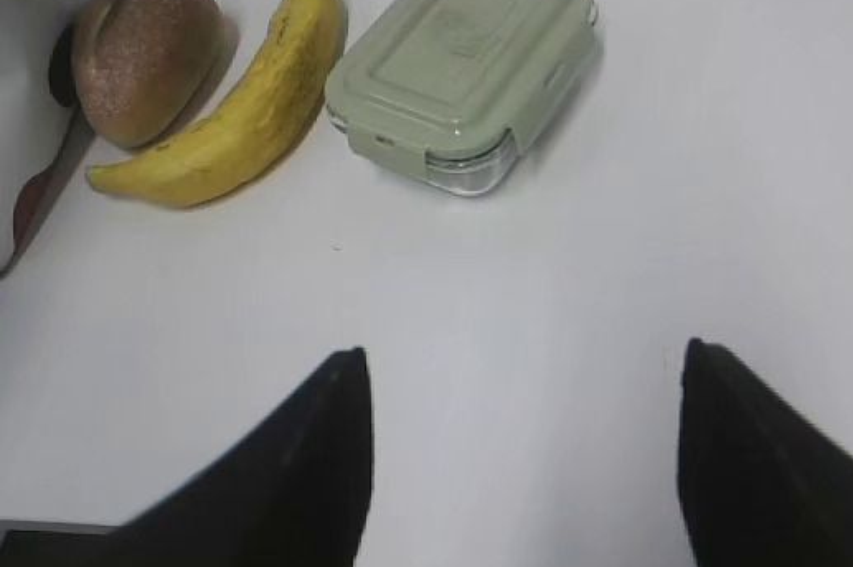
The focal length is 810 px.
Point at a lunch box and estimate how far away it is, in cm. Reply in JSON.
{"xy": [464, 58], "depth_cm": 40.1}
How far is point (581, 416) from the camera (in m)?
0.35
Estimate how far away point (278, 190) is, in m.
0.44
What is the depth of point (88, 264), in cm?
42.1
